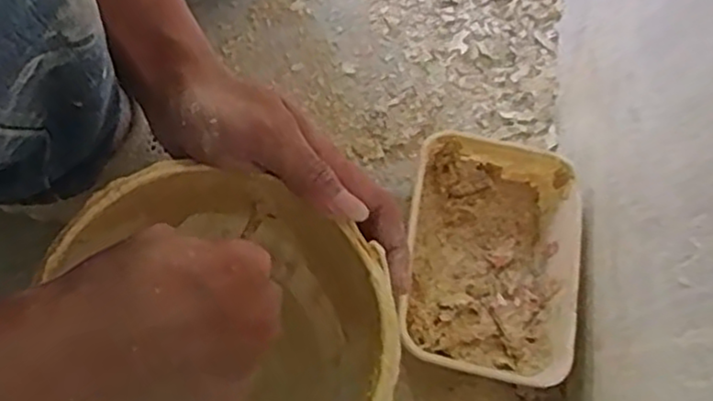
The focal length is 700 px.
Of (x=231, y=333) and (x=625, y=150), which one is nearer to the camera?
(x=231, y=333)

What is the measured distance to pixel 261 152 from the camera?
344 millimetres

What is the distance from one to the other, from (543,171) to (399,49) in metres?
0.165

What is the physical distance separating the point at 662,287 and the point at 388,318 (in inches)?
7.64

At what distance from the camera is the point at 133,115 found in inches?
18.14

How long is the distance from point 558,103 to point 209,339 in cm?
43.7

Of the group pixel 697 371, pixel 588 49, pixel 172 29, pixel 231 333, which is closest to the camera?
pixel 231 333

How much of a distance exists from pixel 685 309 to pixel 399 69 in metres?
0.295

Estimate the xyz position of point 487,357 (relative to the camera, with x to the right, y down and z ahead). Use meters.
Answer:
(0.089, 0.112, 0.522)

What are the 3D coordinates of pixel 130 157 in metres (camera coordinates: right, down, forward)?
(-0.155, -0.030, 0.458)

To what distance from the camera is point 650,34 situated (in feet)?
1.700

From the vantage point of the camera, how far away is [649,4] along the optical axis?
20.88 inches

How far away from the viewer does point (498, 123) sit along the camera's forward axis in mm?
622

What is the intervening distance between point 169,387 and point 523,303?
0.337 meters

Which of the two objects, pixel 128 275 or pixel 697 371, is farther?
pixel 697 371

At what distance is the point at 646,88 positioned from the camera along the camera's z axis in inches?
20.06

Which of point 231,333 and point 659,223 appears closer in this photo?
point 231,333

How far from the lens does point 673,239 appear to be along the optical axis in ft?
1.502

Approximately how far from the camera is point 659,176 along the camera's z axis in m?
0.485

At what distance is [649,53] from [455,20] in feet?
0.595

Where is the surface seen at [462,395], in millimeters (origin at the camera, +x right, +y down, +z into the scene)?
(73, 142, 531)

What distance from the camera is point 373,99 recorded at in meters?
0.607

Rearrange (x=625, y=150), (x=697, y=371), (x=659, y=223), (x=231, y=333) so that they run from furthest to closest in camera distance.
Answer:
(x=625, y=150)
(x=659, y=223)
(x=697, y=371)
(x=231, y=333)
